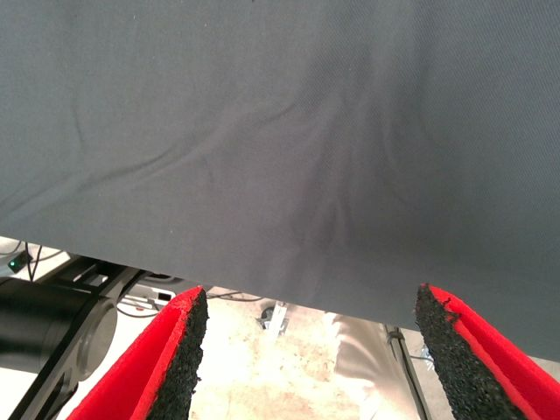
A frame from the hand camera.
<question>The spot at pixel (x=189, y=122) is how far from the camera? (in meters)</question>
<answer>0.190</answer>
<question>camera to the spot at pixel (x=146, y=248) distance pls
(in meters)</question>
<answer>0.232</answer>
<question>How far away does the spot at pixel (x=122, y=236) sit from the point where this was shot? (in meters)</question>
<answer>0.228</answer>
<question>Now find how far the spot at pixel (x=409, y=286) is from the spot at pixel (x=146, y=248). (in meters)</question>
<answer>0.186</answer>
